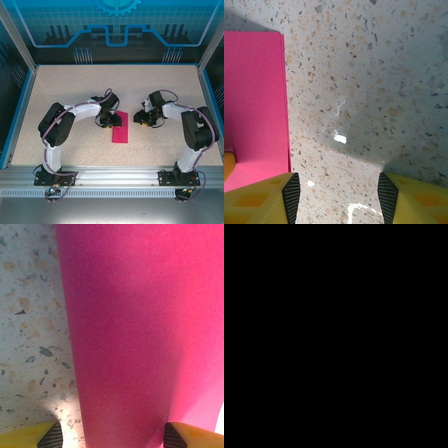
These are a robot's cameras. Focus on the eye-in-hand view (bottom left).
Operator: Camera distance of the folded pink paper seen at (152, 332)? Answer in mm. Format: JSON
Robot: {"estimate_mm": 84}
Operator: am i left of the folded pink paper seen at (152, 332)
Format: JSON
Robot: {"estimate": true}
